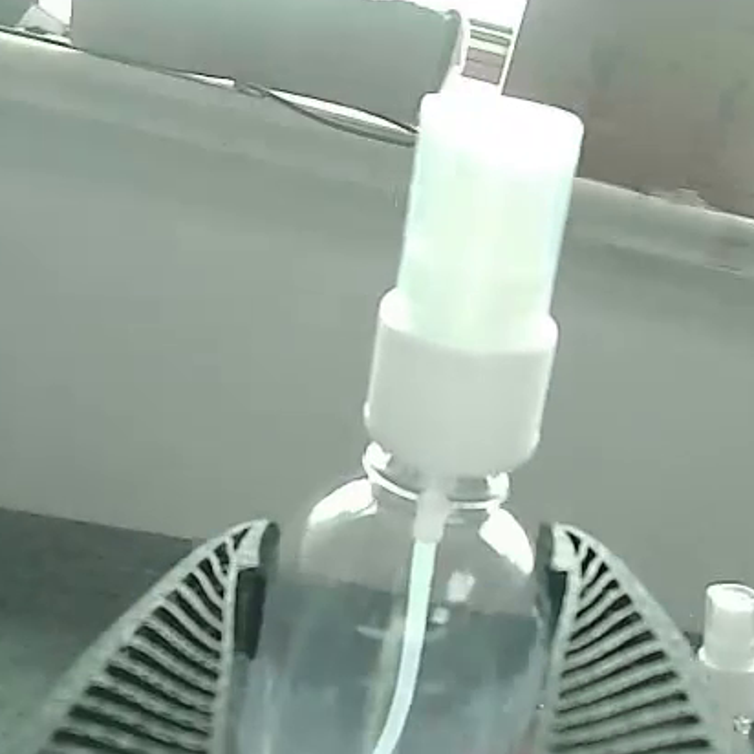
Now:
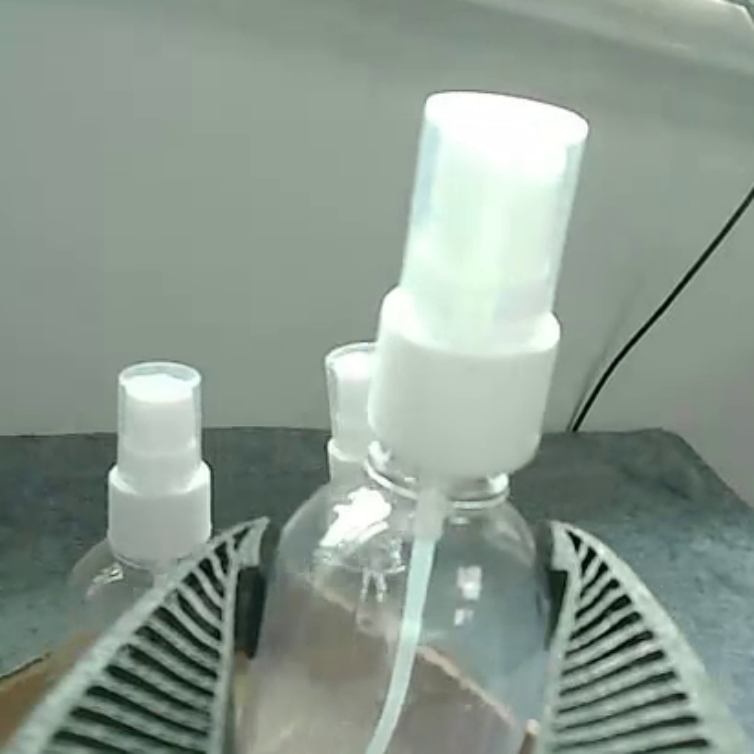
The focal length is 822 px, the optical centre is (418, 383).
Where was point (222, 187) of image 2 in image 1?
[595, 418]
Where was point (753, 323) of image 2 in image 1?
out of view
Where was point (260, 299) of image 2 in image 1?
[609, 506]
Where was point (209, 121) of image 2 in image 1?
[594, 371]
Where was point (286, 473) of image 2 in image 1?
hidden
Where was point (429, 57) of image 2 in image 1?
out of view
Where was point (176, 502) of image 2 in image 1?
hidden
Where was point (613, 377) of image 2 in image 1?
out of view
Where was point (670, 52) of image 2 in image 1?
out of view
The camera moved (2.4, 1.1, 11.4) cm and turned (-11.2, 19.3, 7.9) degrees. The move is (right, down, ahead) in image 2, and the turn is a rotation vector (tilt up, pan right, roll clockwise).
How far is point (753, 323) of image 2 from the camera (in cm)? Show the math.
Match in image 1: out of view, so can't triangulate
Depth by eye ≈ 54.4 cm
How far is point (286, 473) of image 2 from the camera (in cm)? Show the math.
Match in image 1: hidden, so can't triangulate
Depth by eye ≈ 42.9 cm
